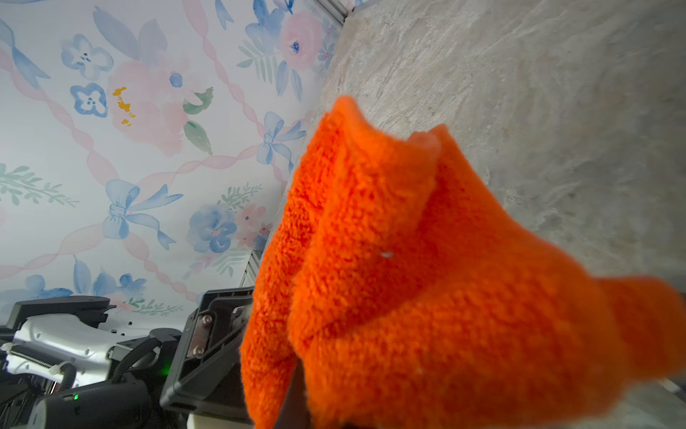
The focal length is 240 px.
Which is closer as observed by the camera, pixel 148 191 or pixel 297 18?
pixel 148 191

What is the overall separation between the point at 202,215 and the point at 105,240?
216mm

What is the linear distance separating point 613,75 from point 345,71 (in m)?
0.49

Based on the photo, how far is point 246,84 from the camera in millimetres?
645

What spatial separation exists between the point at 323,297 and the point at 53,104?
71.3cm

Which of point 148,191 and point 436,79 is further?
point 148,191

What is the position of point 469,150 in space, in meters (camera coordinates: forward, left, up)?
(0.327, -0.193, 0.082)

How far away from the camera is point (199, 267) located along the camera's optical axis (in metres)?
0.73

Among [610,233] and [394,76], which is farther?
[394,76]

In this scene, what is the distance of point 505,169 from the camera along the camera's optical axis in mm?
290

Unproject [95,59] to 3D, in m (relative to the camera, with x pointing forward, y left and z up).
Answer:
(0.484, 0.470, 0.294)

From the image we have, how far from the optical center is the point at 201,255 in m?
0.72

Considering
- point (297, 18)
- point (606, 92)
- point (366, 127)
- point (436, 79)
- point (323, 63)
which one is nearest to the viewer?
point (366, 127)

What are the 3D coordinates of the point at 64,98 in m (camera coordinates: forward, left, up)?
(0.476, 0.525, 0.217)

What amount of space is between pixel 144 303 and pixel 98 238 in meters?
0.21

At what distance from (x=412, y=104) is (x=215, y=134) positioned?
0.50 metres

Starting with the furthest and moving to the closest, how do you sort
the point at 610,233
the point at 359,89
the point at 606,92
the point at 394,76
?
the point at 359,89
the point at 394,76
the point at 606,92
the point at 610,233

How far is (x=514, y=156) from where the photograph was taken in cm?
28.5

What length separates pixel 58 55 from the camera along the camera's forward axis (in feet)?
1.50

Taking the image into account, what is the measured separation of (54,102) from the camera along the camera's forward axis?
0.47 metres

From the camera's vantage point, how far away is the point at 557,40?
0.28 meters

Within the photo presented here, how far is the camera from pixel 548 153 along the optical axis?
0.26 metres

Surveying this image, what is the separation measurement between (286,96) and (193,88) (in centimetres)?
24.0
